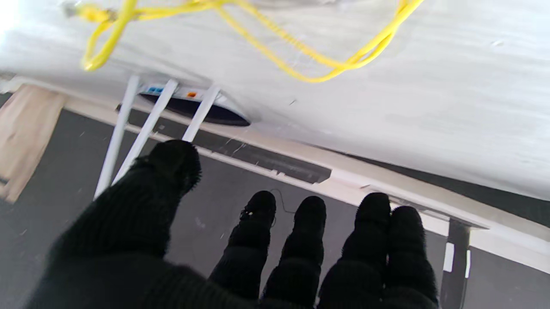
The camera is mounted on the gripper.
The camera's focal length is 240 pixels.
Estimate the camera's range to pixel (360,131). Roughly is fine. Answer: 37 centimeters
What is the distance between the camera and pixel (544,144)? Roughly is fine. Answer: 27 centimeters
Is pixel (96,134) set back farther from the camera than pixel (465,181)? Return a boolean. Answer: true
How far away does pixel (389,61) sit from the point where this was shot? Roughly is fine. Answer: 21 centimeters
Please estimate how far pixel (360,131) lies from pixel (389,61). Roughly is fine. Answer: 18 centimeters
